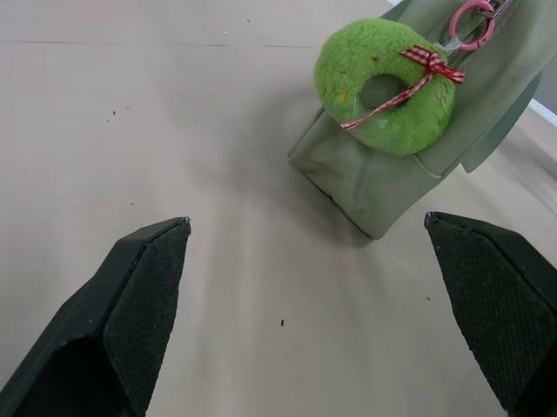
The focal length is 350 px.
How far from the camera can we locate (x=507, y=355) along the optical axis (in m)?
0.07

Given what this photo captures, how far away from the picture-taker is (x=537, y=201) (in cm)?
39.8

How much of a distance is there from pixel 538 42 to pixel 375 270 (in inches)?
6.05

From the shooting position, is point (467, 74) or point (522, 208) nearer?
point (467, 74)

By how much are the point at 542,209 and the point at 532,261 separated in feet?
1.33

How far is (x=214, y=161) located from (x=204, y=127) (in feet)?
0.12

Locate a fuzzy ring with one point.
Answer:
(385, 87)

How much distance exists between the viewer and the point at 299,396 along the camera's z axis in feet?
0.53

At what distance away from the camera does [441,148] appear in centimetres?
20.4

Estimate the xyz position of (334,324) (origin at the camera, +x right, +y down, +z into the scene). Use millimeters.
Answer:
(30, 66, 193)

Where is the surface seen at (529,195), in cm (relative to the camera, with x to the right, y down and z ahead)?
(29.3, -1.5, 40.2)

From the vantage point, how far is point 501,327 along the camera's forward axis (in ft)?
0.23

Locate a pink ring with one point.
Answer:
(473, 21)

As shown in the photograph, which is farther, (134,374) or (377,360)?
(377,360)

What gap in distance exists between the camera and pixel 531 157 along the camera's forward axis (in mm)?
480

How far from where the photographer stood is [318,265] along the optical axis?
8.52 inches

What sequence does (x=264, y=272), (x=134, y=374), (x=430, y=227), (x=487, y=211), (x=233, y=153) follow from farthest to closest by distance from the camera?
(x=487, y=211) → (x=233, y=153) → (x=264, y=272) → (x=430, y=227) → (x=134, y=374)

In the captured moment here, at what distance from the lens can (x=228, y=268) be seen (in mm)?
191

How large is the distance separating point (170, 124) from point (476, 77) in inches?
7.83
